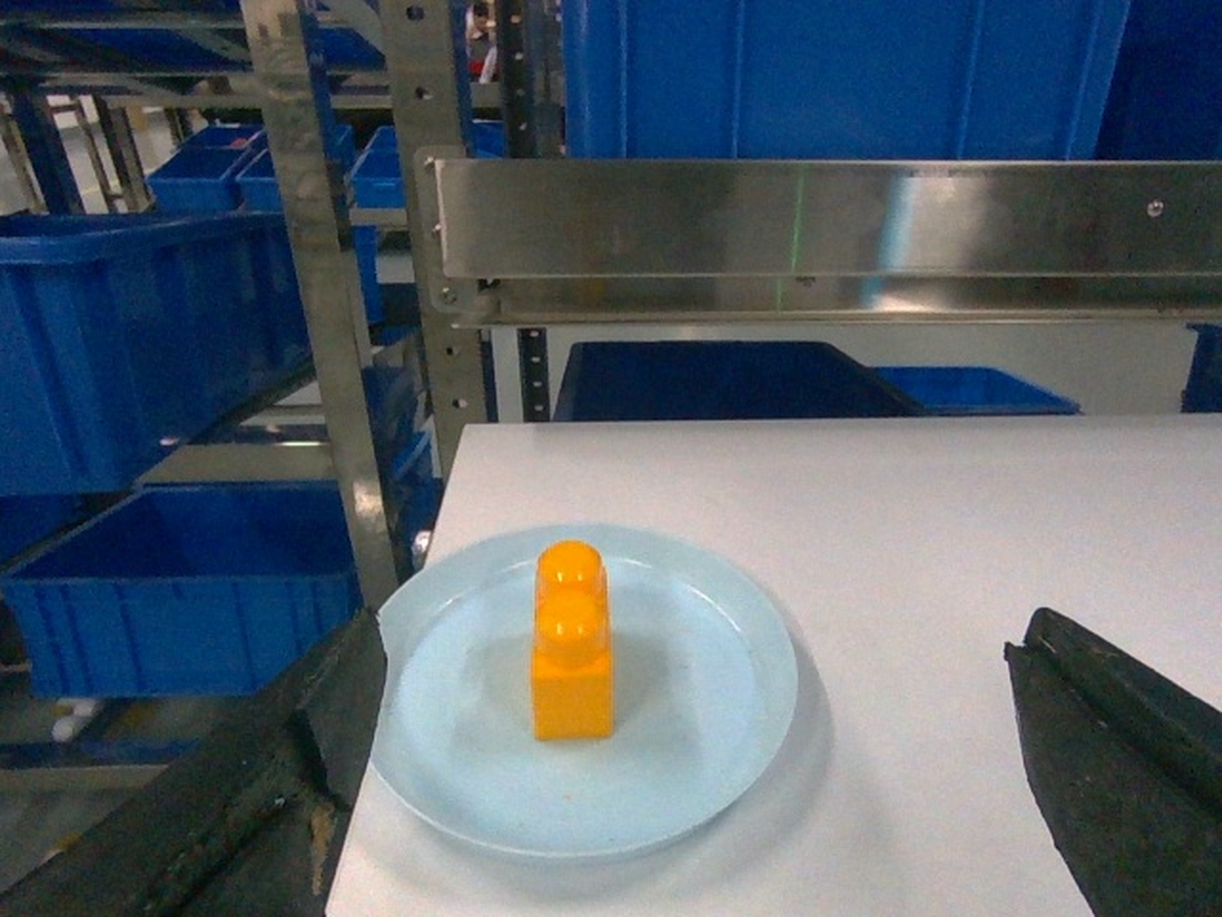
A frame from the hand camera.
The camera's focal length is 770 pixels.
Q1. Looking at the picture, what's the actual width of the yellow block? Give it in centimetres. Reply in plain English.
A1. The true width of the yellow block is 3.1 cm.

Q2. Find the distance between the metal rack post and the camera. Give it in centimetres. Reply in plain English.
A2. From the lens, the metal rack post is about 57.6 cm away.

Q3. How long is the yellow block please? Give it in centimetres. Reply in plain English.
A3. Taking its longest dimension, the yellow block measures about 7.8 cm.

